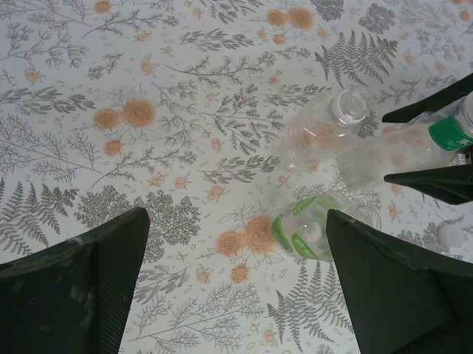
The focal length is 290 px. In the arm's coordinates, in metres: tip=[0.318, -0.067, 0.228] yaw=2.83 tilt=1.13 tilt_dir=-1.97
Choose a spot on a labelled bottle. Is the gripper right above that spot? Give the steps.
Labelled bottle: pixel (310, 230)
Spot straight below the gripper: (205, 236)
Error right in the picture ~ 0.091 m
Error up in the picture ~ 0.002 m
Picture right, in the arm's axes = (cos(yaw), sin(yaw)) = (cos(2.83), sin(2.83)) = (-0.952, 0.307)
Picture up, in the arm's axes = (-sin(yaw), cos(yaw)) = (-0.307, -0.952)
Move = error right * picture right + error up * picture up = 0.091 * (-0.952, 0.307) + 0.002 * (-0.307, -0.952) = (-0.087, 0.026) m
New position = tip + move = (0.318, -0.067) + (-0.087, 0.026) = (0.231, -0.041) m
Distance to move = sqrt((-0.087)**2 + 0.026**2) = 0.091 m
Lined up (within 0.02 m)? 0.091 >= 0.02, so no
